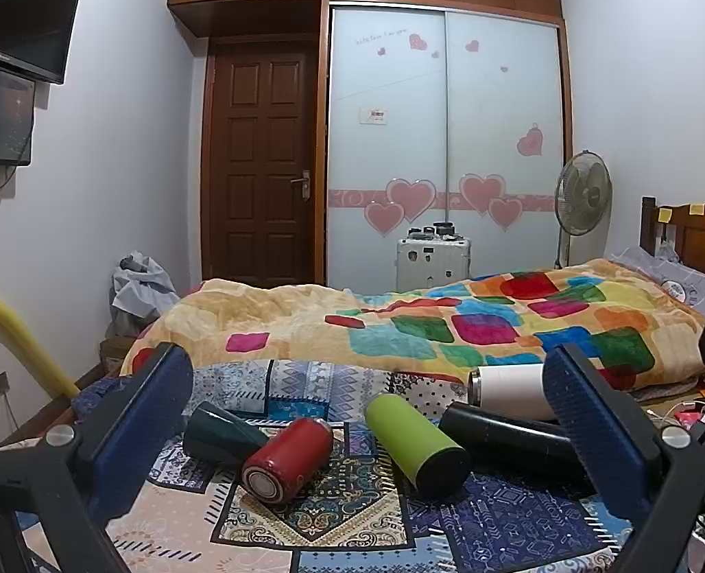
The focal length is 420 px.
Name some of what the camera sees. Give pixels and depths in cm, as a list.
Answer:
- fan [581, 198]: 180.1 cm
- colourful blanket [470, 325]: 102.0 cm
- patchwork cloth [340, 572]: 30.0 cm
- dark green cup [220, 431]: 43.1 cm
- black flask [511, 442]: 41.7 cm

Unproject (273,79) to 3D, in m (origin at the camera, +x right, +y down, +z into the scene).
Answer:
(-0.578, -1.444, 2.700)

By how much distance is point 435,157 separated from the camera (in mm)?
2276

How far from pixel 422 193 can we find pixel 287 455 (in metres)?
2.092

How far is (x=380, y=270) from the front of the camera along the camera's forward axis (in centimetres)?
240.7

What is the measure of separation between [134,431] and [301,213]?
2.882 meters

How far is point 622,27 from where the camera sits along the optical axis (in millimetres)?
1497

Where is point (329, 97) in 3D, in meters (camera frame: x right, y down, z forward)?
(-0.136, -1.058, 2.203)

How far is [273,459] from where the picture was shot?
15.34 inches

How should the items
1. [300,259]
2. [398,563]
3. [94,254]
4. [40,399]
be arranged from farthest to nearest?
1. [300,259]
2. [94,254]
3. [40,399]
4. [398,563]

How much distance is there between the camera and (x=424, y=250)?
79.17 inches

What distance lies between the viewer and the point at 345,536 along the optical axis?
1.139ft

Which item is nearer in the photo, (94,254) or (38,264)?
(38,264)

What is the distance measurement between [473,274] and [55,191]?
2.160m

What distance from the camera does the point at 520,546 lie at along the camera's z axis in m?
0.308

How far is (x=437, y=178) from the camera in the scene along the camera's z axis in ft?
7.549

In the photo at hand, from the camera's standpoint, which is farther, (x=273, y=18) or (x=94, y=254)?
(x=273, y=18)

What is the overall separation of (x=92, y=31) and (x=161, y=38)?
80.1 cm
